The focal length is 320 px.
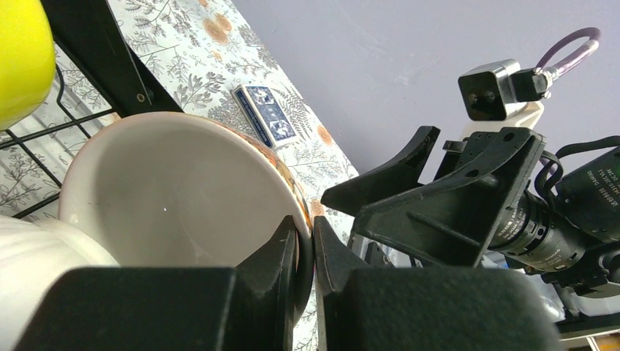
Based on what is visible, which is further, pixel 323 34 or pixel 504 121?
pixel 323 34

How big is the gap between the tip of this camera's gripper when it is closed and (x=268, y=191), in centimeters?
2.6

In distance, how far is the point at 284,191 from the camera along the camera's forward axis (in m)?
0.116

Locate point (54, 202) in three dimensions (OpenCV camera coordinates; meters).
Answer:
(-0.161, 0.015, 0.195)

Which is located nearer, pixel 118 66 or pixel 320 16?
pixel 118 66

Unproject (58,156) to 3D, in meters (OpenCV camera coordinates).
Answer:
(-0.170, -0.015, 0.209)

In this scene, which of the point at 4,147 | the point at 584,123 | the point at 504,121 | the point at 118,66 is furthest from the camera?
the point at 584,123

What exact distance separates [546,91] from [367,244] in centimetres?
31.2

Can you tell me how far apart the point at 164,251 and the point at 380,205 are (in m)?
0.126

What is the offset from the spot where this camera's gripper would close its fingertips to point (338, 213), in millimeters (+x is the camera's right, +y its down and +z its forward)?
(43, 33, 318)

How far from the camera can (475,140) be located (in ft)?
0.776

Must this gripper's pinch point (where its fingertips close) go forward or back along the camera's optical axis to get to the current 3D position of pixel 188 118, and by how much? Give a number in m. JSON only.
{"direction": "back", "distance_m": 0.028}

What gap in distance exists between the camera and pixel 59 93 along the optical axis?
0.227 metres

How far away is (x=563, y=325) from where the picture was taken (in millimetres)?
433

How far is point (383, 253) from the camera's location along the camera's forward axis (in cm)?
49.5

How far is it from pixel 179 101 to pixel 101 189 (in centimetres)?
19.7

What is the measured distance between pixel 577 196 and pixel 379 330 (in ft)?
0.900

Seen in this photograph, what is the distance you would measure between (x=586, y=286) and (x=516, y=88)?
0.185 metres

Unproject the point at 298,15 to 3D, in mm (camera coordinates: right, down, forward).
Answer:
(-23, -286, 548)

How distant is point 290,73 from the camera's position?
59.5 cm

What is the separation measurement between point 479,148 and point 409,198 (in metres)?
0.080

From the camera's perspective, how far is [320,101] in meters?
0.616

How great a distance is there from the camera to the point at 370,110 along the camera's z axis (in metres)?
0.607

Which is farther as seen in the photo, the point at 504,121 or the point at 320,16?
the point at 320,16

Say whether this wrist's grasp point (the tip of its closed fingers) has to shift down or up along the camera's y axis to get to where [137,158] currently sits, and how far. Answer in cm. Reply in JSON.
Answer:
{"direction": "up", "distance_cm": 2.8}

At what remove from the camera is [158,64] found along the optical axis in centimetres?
32.1

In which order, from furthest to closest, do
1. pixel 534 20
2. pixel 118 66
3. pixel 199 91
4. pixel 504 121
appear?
1. pixel 534 20
2. pixel 199 91
3. pixel 504 121
4. pixel 118 66
